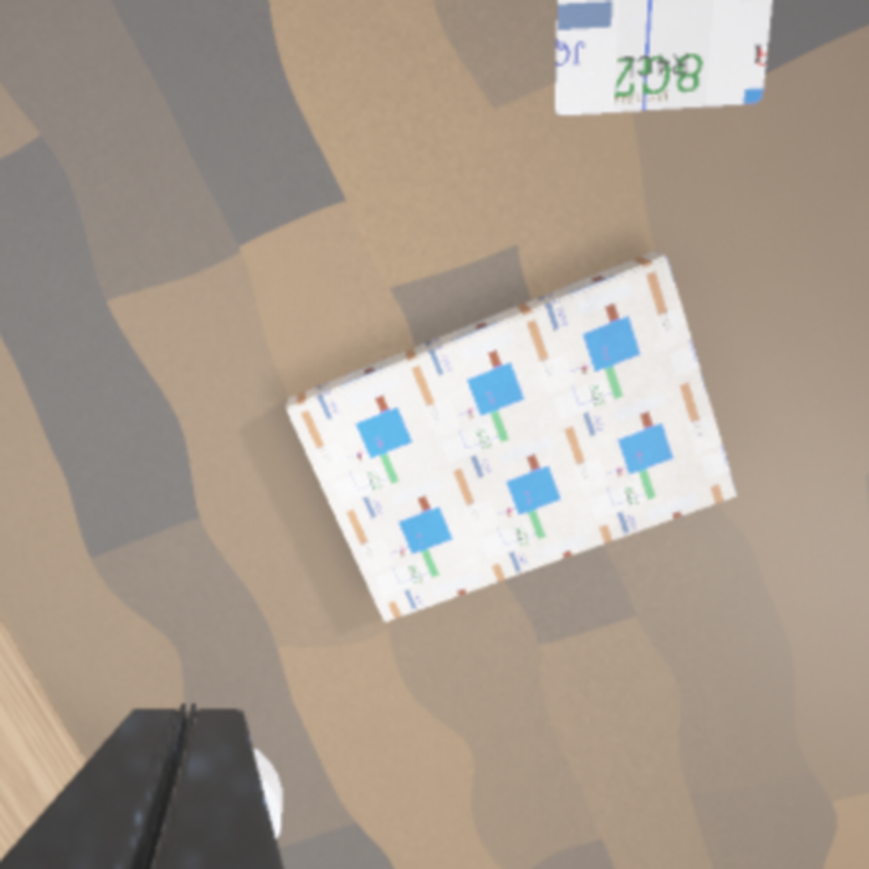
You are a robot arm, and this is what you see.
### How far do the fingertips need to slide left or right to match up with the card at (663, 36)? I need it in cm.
Right by 15 cm.

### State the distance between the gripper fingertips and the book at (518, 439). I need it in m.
0.31 m.

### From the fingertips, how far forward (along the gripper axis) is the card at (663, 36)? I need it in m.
0.30 m.

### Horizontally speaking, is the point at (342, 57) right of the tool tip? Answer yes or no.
Yes.

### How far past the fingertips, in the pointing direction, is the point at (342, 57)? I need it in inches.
12 in.

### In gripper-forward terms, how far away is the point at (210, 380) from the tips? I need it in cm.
30 cm.

